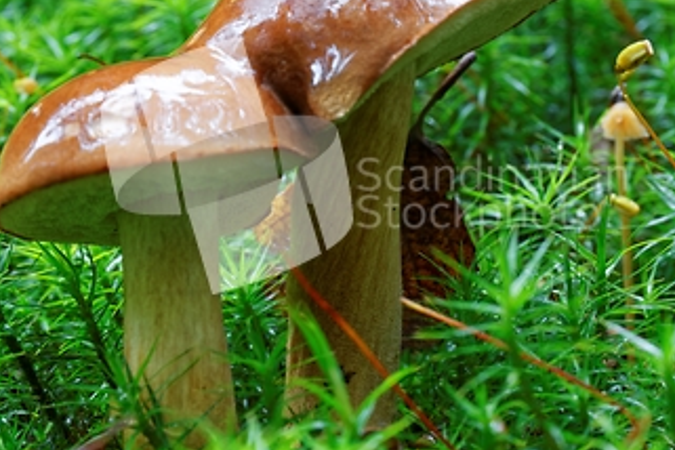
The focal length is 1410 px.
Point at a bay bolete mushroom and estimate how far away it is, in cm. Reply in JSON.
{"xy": [366, 72], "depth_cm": 23.1}
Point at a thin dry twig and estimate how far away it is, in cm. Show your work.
Location: (535, 362)
Edge pixels: (402, 297), (646, 423)
Span in the image = sqrt((646 - 402)^2 + (423 - 297)^2) = 275 px
Real span ≈ 4.6 cm
Depth = focal length * real span / span in the image = 1410 * 4.6 / 275 = 23.6 cm
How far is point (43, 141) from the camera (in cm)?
22.9
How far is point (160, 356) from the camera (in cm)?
25.1
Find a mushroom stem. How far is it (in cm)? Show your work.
Location: (360, 253)
Edge pixels: (310, 408), (398, 72)
Span in the image = sqrt((398 - 310)^2 + (408 - 72)^2) = 347 px
Real span ≈ 6.6 cm
Depth = focal length * real span / span in the image = 1410 * 6.6 / 347 = 26.8 cm
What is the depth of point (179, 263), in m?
0.251
